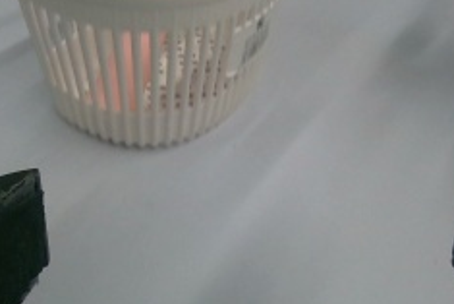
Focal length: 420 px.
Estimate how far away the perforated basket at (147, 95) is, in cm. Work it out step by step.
True size ≈ 12.2 cm
Edges: (31, 34), (267, 34)
Size in the image = 267 - 31 = 236 px
Depth = focal length × true size / size in the image = 420 × 12.2 / 236 = 21.7 cm
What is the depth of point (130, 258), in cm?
20.7
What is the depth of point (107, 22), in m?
0.177
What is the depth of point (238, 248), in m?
0.216
